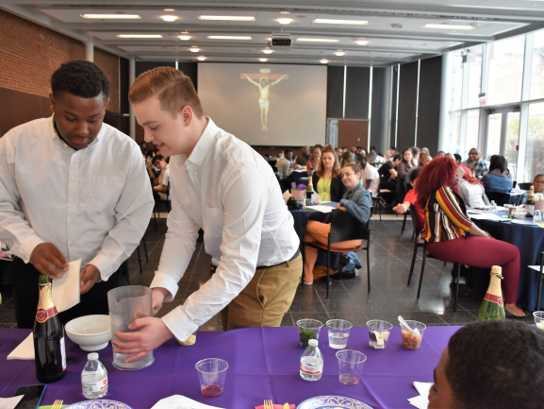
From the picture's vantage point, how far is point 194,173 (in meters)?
1.47

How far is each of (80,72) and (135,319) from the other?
3.02 feet

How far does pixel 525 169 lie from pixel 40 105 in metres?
12.3

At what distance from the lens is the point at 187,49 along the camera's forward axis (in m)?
13.5

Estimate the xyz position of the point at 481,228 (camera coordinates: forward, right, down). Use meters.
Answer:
(4.27, 2.12, 0.24)

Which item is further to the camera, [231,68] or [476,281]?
[231,68]

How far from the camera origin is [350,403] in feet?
3.62

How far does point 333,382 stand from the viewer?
121cm

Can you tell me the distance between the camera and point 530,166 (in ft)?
34.2

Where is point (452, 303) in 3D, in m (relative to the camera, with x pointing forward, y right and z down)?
(4.09, 1.75, 0.96)

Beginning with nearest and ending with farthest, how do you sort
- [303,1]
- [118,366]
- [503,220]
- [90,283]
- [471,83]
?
[118,366] < [90,283] < [503,220] < [303,1] < [471,83]

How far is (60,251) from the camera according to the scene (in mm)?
1611

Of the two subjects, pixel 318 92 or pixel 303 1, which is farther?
pixel 318 92

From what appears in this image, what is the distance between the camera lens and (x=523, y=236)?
386 centimetres

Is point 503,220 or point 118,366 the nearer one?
point 118,366

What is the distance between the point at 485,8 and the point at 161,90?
31.0 ft

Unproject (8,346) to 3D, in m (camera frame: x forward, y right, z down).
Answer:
(1.37, -0.87, 0.47)

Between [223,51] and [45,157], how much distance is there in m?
13.1

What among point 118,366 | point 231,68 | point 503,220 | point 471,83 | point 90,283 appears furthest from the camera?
point 231,68

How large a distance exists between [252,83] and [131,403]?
15.7 m

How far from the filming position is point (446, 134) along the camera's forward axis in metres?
13.6

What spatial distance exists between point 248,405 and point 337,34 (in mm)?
11046

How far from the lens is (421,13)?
8.85 metres
